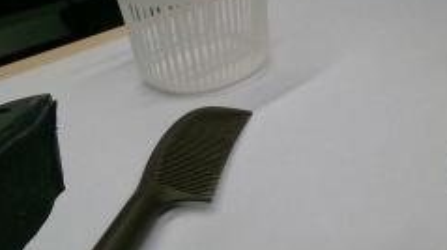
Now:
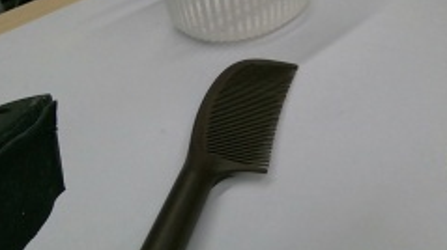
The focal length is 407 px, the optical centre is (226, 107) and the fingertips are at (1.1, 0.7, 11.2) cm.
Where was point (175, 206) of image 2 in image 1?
[118, 230]
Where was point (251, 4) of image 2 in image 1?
[213, 61]
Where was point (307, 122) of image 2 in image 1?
[255, 158]
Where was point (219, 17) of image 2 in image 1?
[183, 71]
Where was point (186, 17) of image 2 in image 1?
[152, 71]
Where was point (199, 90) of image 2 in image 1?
[158, 133]
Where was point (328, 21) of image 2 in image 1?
[283, 76]
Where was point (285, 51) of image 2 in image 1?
[242, 100]
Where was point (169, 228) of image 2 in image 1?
out of view
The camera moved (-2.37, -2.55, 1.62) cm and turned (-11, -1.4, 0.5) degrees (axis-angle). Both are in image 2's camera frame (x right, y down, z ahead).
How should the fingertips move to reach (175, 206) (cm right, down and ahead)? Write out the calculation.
In image 1: (118, 230)
Lens distortion: small
Without the rotation = (118, 230) rotated by (11, 1.4, -0.5) degrees = (133, 149)
Shift in y = 149 − 206 = -57 px
Pixels from centre = 149 − 107 = 42 px
Depth = (focal length × move down − pixels from centre × move ahead) ÷ shift = (407 × (-2.55) − 42 × 1.62) ÷ (-57) = (-1037.85 − 68.04) ÷ (-57) = -1105.89 ÷ (-57) = 19.4 cm
Right of the camera = (x − centre x) × depth ÷ focal length = (175 − 226) × 19.4 ÷ 407 = -2.4 cm
Down from the camera = (y − centre y) × depth ÷ focal length = (206 − 107) × 19.4 ÷ 407 = 4.7 cm
Offset = (right, down, depth) − fingertips = (-2.4, 4.7, 19.4) − (1.1, 0.7, 11.2) = (-3.5, 4.0, 8.2) cm
Is that point where the fingertips would close? no
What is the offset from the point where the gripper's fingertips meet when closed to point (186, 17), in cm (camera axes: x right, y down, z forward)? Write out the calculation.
In image 1: (152, 71)
Lens distortion: small
Without the rotation = (152, 71) rotated by (11, 1.4, -0.5) degrees = (159, -9)
Shift in x = 159 − 186 = -27 px
Pixels from centre = 159 − 226 = -67 px
Depth = (focal length × move right − pixels from centre × move ahead) ÷ shift = (407 × (-2.37) − (-67) × 1.62) ÷ (-27) = (-964.59 − (-108.54)) ÷ (-27) = -856.05 ÷ (-27) = 31.7 cm
Right of the camera = (x − centre x) × depth ÷ focal length = (186 − 226) × 31.7 ÷ 407 = -3.1 cm
Down from the camera = (y − centre y) × depth ÷ focal length = (17 − 107) × 31.7 ÷ 407 = -7.0 cm
Offset = (right, down, depth) − fingertips = (-3.1, -7.0, 31.7) − (1.1, 0.7, 11.2) = (-4.2, -7.7, 20.5) cm
Is that point where the fingertips would close? no
